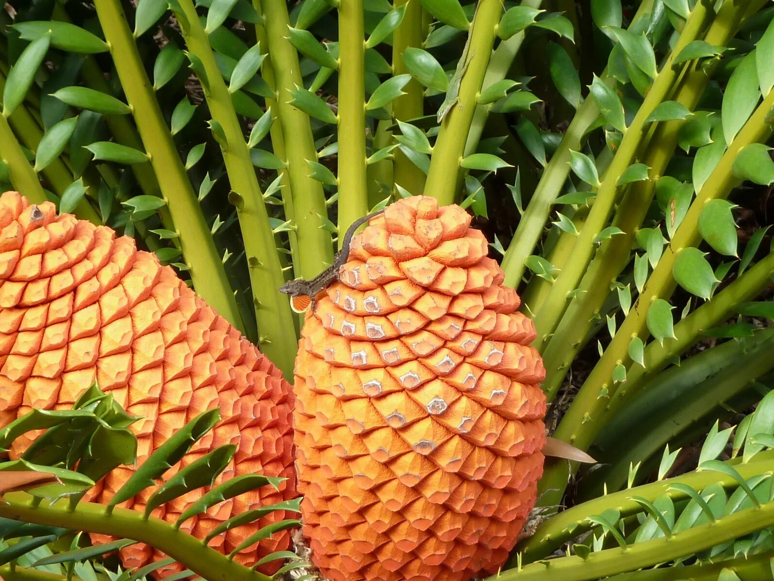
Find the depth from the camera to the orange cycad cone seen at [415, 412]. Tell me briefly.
The orange cycad cone seen at [415, 412] sits about 1.43m away.
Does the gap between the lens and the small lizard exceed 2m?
No.
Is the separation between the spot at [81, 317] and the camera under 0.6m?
No.
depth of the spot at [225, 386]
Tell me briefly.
Approximately 1.52m.
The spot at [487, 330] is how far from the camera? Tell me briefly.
Estimated at 1.44m.
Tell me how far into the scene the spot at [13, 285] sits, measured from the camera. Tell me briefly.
1.46m from the camera.
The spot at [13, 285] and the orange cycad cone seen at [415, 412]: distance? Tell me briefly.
Straight line: 0.34m.
